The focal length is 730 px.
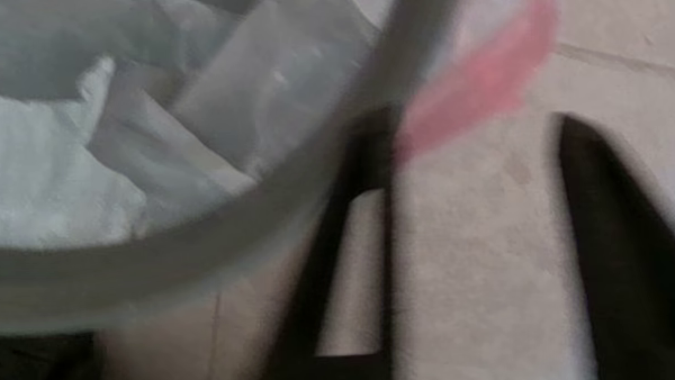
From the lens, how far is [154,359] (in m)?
0.581

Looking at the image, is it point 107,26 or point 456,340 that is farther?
point 456,340

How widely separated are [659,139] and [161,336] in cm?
38.9

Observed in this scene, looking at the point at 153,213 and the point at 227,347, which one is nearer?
the point at 153,213

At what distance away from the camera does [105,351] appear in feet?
1.917

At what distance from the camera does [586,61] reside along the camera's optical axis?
0.423 meters

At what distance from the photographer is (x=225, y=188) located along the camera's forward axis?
0.206 m

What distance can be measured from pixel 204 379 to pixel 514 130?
31.4cm

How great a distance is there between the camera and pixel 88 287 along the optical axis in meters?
0.207

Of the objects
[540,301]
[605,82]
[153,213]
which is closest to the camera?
[153,213]

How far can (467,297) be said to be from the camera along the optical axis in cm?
51.7

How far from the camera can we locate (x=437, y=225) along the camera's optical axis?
493mm

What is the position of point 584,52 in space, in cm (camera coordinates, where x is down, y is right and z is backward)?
(-8.4, 15.0, -42.0)

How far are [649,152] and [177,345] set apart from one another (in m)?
0.374

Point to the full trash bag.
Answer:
[507, 68]

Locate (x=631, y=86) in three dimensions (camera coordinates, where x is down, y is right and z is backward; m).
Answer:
(-0.065, 0.182, -0.426)

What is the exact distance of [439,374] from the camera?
553 millimetres

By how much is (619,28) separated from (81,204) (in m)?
0.327
